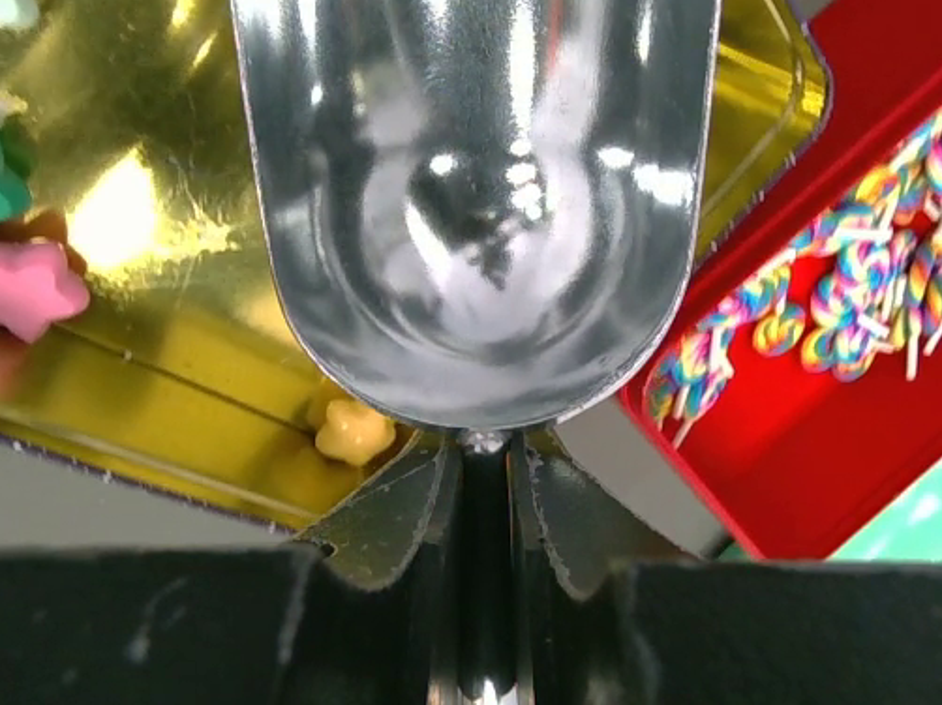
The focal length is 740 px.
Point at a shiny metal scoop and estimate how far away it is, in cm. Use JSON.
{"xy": [475, 36], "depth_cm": 9.4}
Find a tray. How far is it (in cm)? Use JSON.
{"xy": [800, 454], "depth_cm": 33.4}
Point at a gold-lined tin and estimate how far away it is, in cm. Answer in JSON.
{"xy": [179, 389], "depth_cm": 19.5}
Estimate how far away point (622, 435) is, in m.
0.304
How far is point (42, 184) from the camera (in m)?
0.160
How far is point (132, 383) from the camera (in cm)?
18.1
